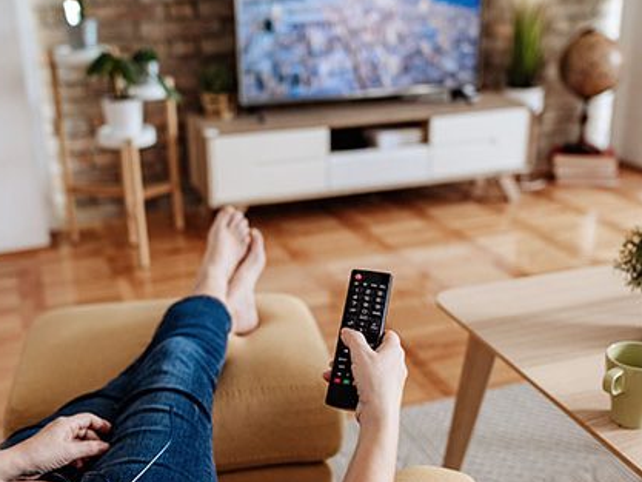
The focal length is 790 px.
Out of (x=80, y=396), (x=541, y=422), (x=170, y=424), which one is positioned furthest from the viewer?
(x=541, y=422)

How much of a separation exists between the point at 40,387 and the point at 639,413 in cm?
97

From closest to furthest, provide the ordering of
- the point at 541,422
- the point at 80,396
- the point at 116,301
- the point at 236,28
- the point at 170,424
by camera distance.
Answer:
the point at 170,424
the point at 80,396
the point at 541,422
the point at 116,301
the point at 236,28

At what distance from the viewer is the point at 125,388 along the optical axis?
1.23 metres

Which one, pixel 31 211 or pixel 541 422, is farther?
pixel 31 211

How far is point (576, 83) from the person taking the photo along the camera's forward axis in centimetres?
376

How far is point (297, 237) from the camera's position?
10.6 ft

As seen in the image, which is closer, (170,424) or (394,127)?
(170,424)

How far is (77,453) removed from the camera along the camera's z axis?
104 cm

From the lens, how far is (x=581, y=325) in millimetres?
1446

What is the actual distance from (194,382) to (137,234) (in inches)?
71.0

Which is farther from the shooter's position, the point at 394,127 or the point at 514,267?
the point at 394,127

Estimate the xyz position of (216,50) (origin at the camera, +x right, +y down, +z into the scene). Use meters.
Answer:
(-0.46, -0.83, 3.42)

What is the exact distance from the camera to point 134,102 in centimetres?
278

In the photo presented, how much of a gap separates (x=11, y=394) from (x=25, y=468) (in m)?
0.40

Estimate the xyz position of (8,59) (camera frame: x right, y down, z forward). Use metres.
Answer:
(-1.15, -0.67, 2.84)

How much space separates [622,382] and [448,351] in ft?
3.67

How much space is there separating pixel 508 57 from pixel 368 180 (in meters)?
1.12

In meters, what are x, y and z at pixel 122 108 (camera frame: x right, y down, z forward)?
(-0.70, -0.47, 2.77)

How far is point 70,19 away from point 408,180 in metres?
1.55

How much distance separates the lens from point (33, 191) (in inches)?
119

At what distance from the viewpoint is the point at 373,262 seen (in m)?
2.91

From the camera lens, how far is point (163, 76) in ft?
11.0
